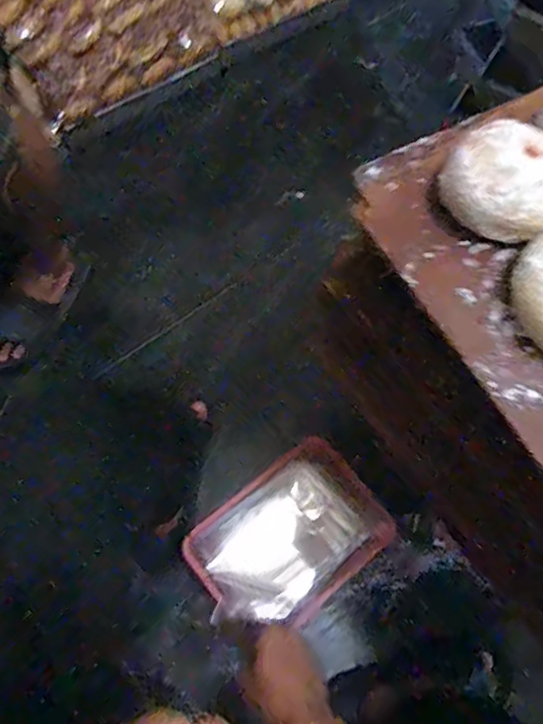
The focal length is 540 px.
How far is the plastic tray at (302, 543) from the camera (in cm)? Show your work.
Edges: (210, 621), (369, 488)
Real span ≈ 31.4 cm
Span in the image = √((369 - 210)² + (621 - 488)²) = 207 px
Depth = focal length · real span / span in the image = 540 · 31.4 / 207 = 81.9 cm
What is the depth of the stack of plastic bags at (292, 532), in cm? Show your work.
Edges: (211, 622), (352, 504)
Real span ≈ 27.7 cm
Span in the image = √((352 - 211)² + (622 - 504)²) = 184 px
Depth = focal length · real span / span in the image = 540 · 27.7 / 184 = 81.3 cm
